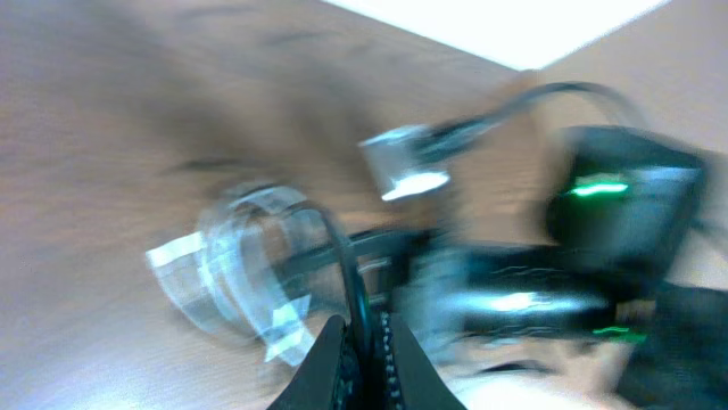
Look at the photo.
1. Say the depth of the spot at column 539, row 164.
0.862 meters
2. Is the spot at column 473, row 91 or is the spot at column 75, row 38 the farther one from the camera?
the spot at column 473, row 91
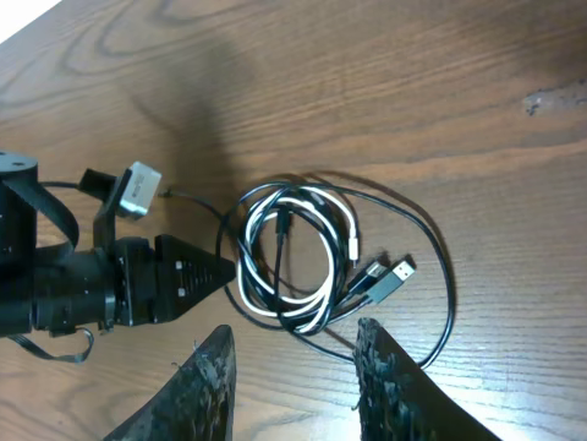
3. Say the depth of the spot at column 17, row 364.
0.584 meters
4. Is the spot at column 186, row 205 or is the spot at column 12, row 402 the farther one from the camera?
the spot at column 12, row 402
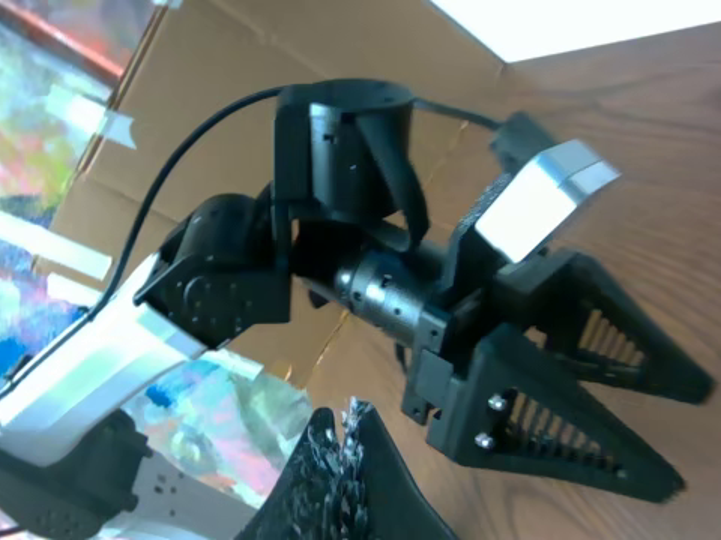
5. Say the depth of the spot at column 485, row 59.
0.993 meters
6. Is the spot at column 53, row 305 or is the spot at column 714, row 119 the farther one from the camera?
the spot at column 53, row 305
